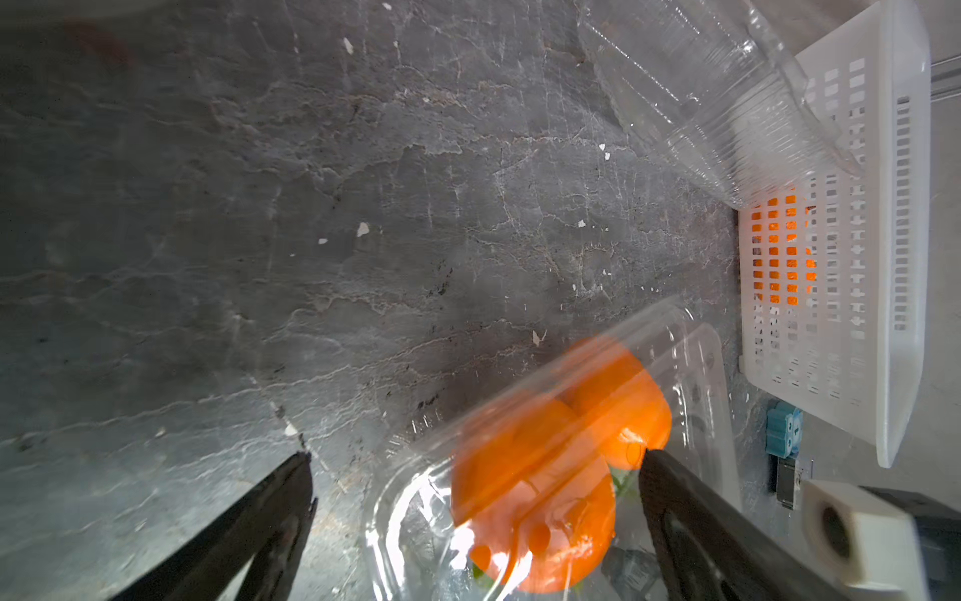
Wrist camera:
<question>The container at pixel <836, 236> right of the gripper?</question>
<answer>yes</answer>
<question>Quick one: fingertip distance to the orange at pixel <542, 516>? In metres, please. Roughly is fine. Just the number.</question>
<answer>0.04</answer>
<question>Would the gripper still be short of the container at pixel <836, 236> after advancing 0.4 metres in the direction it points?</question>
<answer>no</answer>
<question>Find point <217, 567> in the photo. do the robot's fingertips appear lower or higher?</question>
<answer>higher</answer>
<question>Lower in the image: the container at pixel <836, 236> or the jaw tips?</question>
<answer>the jaw tips</answer>
